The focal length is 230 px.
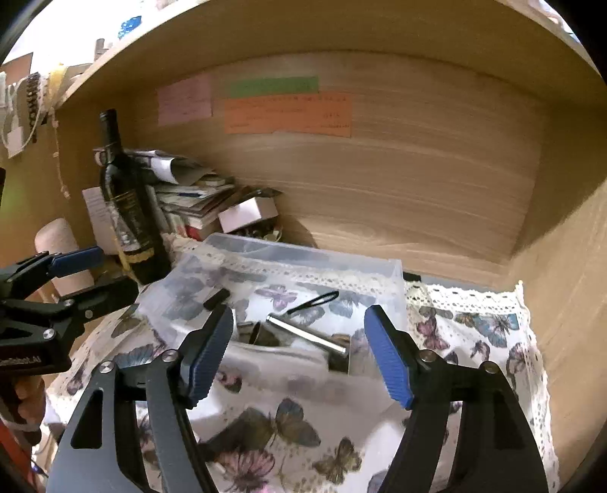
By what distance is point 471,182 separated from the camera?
267mm

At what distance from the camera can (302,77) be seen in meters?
0.270

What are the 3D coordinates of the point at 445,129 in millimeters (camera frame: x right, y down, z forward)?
(205, -169, 246)

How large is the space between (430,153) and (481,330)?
0.263m

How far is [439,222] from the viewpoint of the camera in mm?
320

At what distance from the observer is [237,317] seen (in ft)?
0.942

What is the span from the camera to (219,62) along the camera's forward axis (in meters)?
0.279

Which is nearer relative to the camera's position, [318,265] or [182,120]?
[318,265]

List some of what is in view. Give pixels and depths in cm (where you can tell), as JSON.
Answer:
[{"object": "wooden worktop", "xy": [398, 243], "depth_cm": 36.4}, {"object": "small white box", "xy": [249, 214], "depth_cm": 34.2}, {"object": "clear plastic box", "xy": [288, 258]}]

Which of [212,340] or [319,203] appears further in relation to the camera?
[319,203]

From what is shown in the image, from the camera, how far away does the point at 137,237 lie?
29.6 cm

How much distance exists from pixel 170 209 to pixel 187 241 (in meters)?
0.061

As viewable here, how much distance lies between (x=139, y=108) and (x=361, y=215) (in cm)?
53.6

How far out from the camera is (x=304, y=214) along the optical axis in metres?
0.395

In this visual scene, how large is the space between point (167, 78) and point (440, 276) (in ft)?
2.110

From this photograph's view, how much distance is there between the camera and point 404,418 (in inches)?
6.67

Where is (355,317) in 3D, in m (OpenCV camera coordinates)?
(0.074, 0.086, 0.288)

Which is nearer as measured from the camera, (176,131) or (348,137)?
(348,137)
